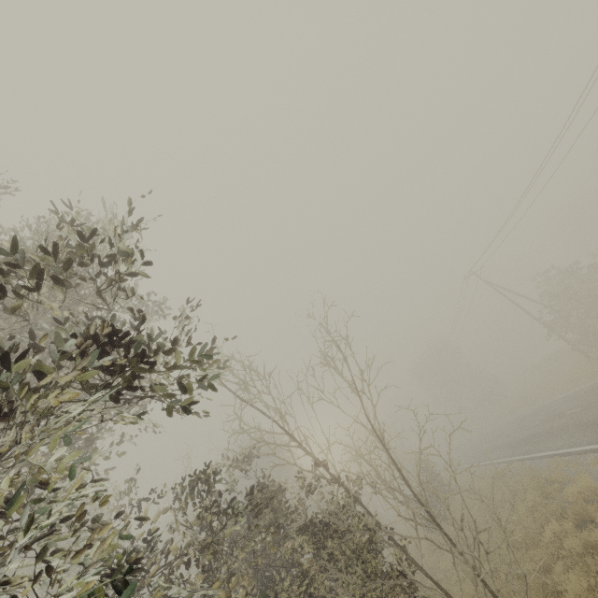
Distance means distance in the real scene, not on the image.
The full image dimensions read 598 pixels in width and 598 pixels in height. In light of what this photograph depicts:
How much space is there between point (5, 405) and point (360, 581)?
26.5ft

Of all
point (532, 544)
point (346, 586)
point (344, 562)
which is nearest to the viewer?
point (346, 586)

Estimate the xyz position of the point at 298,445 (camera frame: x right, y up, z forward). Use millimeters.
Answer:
(-13, -4138, 8461)

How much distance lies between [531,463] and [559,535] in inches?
364

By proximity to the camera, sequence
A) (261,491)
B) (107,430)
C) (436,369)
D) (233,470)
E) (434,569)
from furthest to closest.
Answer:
1. (436,369)
2. (434,569)
3. (233,470)
4. (107,430)
5. (261,491)

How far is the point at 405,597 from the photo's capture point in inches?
268

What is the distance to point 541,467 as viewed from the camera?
15.1 m

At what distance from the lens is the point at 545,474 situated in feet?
42.9

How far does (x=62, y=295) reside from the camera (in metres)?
2.74

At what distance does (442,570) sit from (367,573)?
9.42 m

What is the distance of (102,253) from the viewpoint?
23.2 feet

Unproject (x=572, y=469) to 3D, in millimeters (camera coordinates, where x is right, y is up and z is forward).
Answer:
(11197, -6986, 12250)

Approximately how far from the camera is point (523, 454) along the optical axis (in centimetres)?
1833

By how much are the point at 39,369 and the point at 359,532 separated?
829 centimetres

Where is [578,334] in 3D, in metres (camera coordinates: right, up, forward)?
(23.31, -2.92, 24.91)

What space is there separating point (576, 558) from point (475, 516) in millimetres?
9365

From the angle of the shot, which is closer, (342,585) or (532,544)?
(342,585)

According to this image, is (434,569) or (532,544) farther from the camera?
(434,569)

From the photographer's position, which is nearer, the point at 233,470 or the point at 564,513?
the point at 233,470

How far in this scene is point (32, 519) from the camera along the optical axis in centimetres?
186

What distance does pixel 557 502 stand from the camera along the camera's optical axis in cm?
1126

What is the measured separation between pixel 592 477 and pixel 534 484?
2.23 metres

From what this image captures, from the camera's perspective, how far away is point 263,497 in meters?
8.25
